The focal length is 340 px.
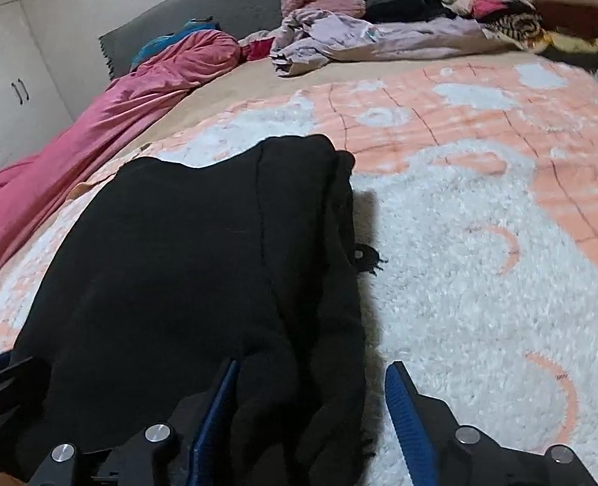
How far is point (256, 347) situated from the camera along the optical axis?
109 millimetres

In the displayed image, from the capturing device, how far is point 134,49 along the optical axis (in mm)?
1762

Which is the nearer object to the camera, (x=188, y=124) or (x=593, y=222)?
(x=593, y=222)

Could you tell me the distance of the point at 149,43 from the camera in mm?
1668

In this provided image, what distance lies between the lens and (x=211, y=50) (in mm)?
1334

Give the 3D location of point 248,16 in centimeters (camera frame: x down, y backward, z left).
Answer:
(-129.8, -159.2, 29.5)

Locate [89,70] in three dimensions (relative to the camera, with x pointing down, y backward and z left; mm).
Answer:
(-1410, -2020, 1633)

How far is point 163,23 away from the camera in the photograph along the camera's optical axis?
167.1cm

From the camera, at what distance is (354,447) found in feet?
0.305

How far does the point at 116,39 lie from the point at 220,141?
215.6 cm

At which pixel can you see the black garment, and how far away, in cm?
(186, 276), 13.5 cm

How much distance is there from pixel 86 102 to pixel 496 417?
3.064 metres

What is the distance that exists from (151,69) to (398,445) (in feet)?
4.703

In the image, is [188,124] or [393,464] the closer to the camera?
[393,464]

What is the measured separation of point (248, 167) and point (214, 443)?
0.495 feet

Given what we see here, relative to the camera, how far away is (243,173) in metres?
0.188

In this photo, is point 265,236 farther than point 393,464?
Yes

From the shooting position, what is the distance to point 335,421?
3.72 inches
